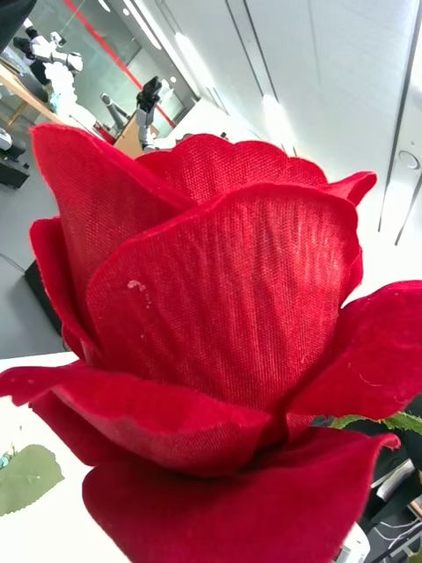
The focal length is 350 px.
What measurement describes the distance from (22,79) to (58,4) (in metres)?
4.832

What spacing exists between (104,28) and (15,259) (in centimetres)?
441.2

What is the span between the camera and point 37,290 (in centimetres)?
224.6

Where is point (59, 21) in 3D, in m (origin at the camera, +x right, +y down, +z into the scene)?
(-2.024, -3.523, 4.608)

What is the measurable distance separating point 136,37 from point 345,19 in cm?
369.8

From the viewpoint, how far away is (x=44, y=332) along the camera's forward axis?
6.714ft

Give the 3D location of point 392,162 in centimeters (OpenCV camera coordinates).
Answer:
(198.7, -129.7, 370.5)

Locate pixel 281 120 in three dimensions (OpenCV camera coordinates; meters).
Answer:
(1.019, -2.260, 4.815)

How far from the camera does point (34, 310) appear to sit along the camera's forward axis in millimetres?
2131

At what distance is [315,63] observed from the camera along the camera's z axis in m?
3.418

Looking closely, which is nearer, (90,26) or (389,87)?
(389,87)

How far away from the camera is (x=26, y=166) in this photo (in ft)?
11.071

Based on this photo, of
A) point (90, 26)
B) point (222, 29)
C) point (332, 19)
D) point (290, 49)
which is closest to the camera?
point (332, 19)

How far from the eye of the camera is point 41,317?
2134 mm

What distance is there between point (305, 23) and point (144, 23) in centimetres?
321.7

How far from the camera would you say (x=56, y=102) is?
105.8cm

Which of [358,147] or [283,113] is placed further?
[283,113]

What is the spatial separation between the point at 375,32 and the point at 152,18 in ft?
12.772

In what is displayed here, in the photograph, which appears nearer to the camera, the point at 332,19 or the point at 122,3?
the point at 332,19

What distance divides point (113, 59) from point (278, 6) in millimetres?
3017

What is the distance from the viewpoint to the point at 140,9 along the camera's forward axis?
5.080 meters

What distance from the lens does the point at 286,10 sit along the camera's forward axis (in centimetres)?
317.0

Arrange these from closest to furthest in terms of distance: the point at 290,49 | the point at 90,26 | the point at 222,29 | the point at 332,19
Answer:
the point at 332,19 → the point at 290,49 → the point at 222,29 → the point at 90,26
